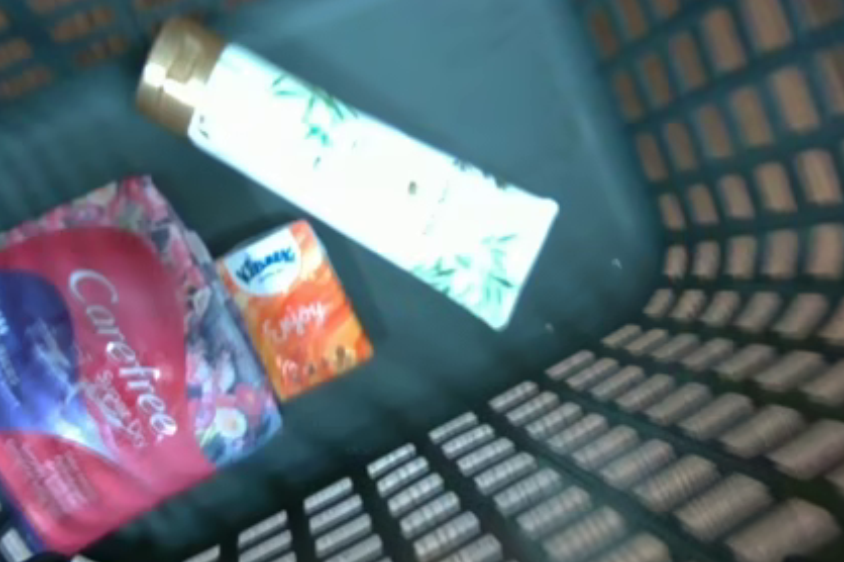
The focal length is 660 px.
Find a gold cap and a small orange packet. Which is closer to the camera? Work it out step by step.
Gold cap: at (188, 47), depth: about 28.3 cm
Small orange packet: at (277, 269), depth: about 31.7 cm
Comparison: 28.3 < 31.7
Closer: gold cap
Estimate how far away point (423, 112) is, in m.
0.354
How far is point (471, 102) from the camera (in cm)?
35.9
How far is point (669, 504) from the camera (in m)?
0.210
